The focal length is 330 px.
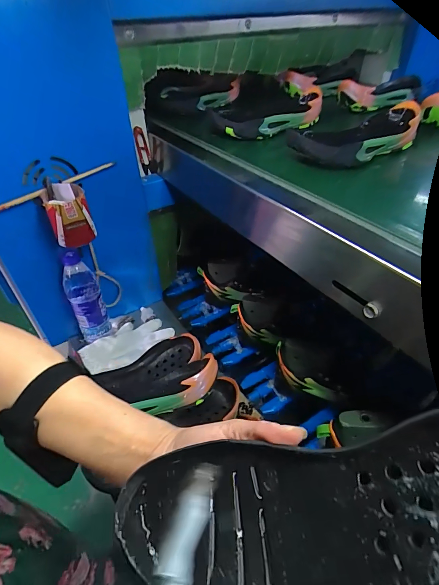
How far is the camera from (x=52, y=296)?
2.164 feet

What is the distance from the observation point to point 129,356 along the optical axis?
691 millimetres

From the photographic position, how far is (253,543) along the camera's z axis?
0.654 ft

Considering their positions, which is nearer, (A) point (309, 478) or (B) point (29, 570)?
(A) point (309, 478)

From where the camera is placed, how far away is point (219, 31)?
0.62m

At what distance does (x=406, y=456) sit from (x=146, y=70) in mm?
687

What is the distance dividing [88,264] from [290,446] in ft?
1.82

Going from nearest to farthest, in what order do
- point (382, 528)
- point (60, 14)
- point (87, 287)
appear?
1. point (382, 528)
2. point (60, 14)
3. point (87, 287)

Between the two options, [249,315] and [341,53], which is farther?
[341,53]

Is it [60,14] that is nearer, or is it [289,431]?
[289,431]

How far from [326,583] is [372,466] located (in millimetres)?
62

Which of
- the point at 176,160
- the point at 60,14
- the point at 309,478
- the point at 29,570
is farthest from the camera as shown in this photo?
the point at 176,160

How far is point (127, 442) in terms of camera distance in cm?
25.8

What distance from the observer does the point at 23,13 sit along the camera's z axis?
1.510ft

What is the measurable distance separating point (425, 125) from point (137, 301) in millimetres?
707

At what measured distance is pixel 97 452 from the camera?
25.9 centimetres

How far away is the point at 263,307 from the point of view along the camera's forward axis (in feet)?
2.31

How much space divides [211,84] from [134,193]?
0.40 m

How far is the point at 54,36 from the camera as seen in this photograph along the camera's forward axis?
1.579ft

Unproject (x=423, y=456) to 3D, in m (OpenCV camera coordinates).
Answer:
(0.110, 0.088, 0.177)

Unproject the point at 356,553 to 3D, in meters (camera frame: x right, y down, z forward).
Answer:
(0.071, 0.135, 0.171)

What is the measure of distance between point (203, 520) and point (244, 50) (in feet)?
2.49

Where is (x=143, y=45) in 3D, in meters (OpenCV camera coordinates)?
(-0.128, -0.415, 0.553)
